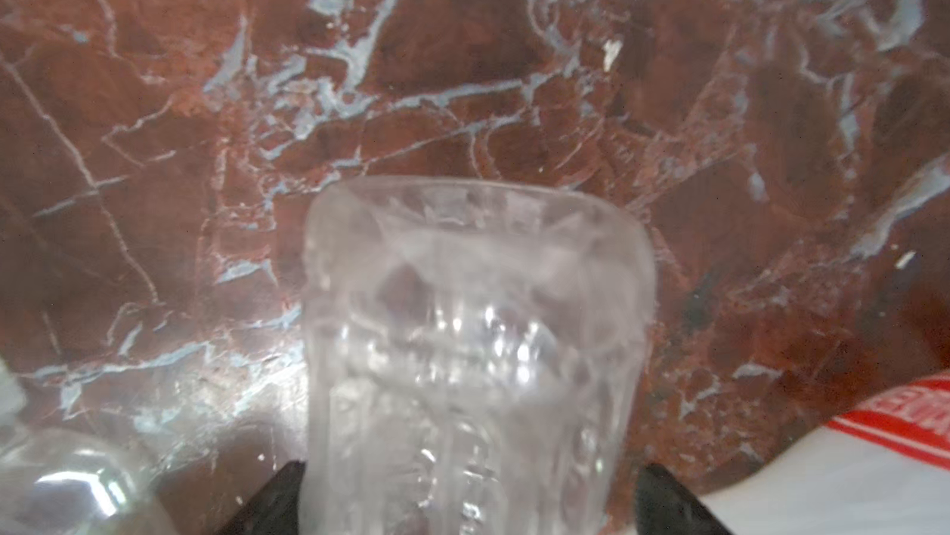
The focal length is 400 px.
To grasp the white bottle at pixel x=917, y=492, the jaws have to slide right.
